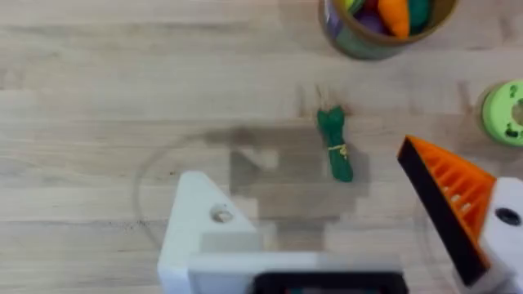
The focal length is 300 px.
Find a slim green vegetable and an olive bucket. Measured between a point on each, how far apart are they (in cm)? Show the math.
Slim green vegetable: pixel (335, 143), depth: about 39.8 cm
Olive bucket: pixel (380, 24), depth: about 37.5 cm
Difference across the image: about 15.8 cm
Depth difference = 39.8 - 37.5 = 2.3 cm
Straight-line distance = sqrt(difference across the image^2 + depth difference^2) = sqrt(15.8^2 + 2.3^2) = 16.0 cm
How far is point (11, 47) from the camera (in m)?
0.450
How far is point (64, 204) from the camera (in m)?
0.409
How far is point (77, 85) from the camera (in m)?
0.440
